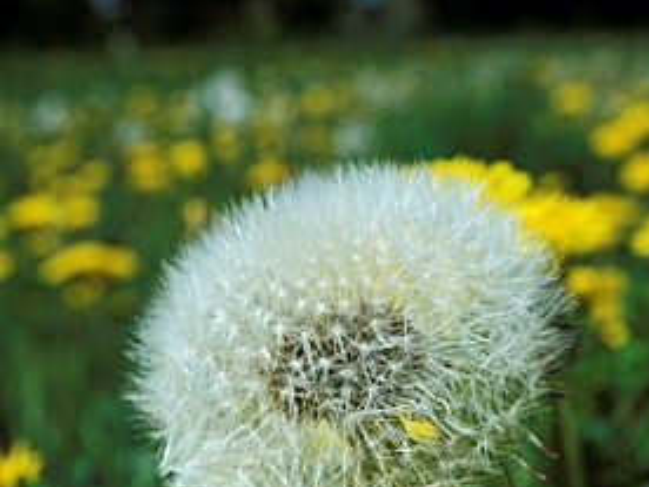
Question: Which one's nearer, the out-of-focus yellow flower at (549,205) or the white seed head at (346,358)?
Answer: Pretty sure it's the white seed head.

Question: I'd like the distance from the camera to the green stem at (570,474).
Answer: Its depth is about 33.5 cm.

